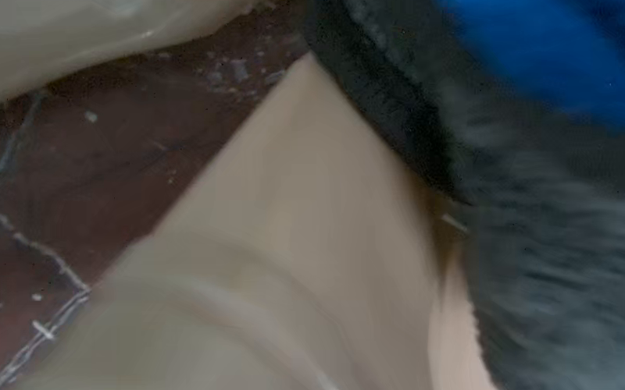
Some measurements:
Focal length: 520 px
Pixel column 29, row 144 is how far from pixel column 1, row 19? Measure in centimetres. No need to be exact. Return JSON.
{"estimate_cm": 5}
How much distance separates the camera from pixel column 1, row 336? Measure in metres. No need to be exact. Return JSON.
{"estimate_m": 0.17}
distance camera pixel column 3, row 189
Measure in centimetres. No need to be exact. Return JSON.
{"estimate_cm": 17}
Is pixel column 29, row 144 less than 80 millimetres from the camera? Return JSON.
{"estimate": false}
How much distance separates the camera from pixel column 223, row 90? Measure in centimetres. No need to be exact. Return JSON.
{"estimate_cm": 18}
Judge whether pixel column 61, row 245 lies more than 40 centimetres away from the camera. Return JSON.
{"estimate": false}
